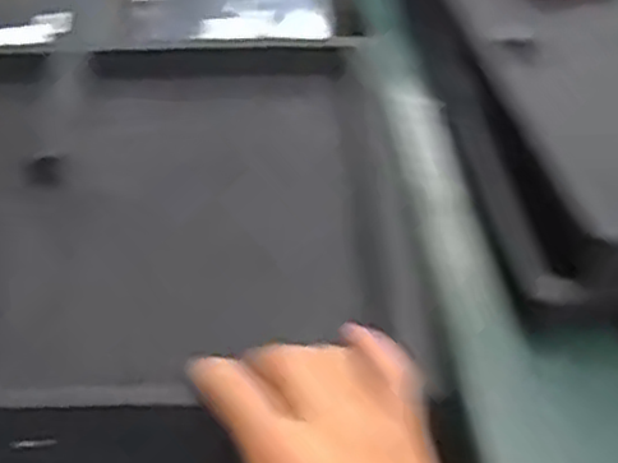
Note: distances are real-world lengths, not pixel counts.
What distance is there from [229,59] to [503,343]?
275 millimetres

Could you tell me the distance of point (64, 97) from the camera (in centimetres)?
59.2

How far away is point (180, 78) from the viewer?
0.613m

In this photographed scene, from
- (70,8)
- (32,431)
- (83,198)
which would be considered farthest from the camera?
(70,8)

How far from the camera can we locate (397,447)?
39.4cm

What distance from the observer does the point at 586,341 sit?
57.4cm

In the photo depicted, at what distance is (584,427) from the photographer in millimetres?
553

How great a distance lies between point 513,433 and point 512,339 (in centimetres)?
6.2

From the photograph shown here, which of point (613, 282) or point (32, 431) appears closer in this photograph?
point (32, 431)

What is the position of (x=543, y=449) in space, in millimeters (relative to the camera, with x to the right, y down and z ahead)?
(142, 132, 554)

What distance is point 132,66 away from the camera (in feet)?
2.000

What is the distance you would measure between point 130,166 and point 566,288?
289mm

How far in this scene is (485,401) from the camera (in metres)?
0.574

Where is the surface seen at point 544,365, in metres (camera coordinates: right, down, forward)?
(0.149, 0.085, 0.578)

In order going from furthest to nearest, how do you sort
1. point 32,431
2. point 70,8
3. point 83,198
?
1. point 70,8
2. point 83,198
3. point 32,431

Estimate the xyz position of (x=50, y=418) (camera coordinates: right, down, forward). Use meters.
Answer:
(-0.127, 0.092, 0.432)

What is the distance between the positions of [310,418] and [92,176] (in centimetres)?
25.6

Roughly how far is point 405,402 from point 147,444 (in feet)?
0.432

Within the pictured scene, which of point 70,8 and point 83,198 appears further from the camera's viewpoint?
point 70,8

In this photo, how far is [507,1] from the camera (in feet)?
2.455

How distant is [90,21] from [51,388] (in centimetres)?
47.0

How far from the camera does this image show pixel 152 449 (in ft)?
1.467
